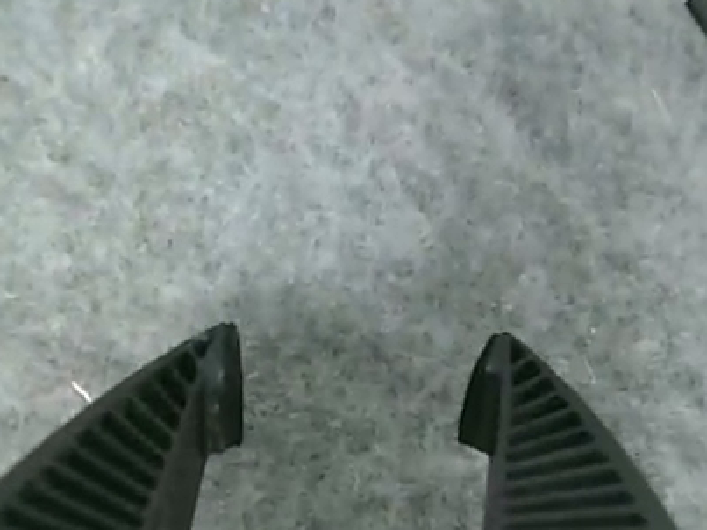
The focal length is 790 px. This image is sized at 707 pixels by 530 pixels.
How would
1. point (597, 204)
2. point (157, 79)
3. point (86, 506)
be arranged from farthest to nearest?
point (597, 204), point (157, 79), point (86, 506)

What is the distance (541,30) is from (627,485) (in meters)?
0.093

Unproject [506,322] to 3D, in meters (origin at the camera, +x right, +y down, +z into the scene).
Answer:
(0.029, 0.011, 0.152)

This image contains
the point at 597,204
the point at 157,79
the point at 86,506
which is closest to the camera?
the point at 86,506

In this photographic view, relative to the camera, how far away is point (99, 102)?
0.433 ft

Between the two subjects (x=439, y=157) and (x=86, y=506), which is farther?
(x=439, y=157)

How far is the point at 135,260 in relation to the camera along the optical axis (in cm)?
13.3

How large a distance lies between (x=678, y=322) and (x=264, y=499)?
0.088 metres

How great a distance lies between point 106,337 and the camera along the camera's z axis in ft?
0.433

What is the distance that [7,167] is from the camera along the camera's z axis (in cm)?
12.8

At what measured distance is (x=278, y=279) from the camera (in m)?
0.140

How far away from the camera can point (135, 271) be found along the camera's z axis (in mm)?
133

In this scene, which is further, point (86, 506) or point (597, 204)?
point (597, 204)

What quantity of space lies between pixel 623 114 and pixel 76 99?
0.105 m

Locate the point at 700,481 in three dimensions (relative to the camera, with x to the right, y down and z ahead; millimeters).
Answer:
(68, 42, 163)

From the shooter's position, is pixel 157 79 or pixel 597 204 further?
pixel 597 204

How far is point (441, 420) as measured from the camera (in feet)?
0.486

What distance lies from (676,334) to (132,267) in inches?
4.19

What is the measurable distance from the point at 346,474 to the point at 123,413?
0.171 feet

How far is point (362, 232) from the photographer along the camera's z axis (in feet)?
0.475

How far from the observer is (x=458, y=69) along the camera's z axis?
15.1 cm

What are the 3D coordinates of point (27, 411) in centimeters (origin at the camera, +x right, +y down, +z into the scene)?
(-5.3, 2.4, 12.8)
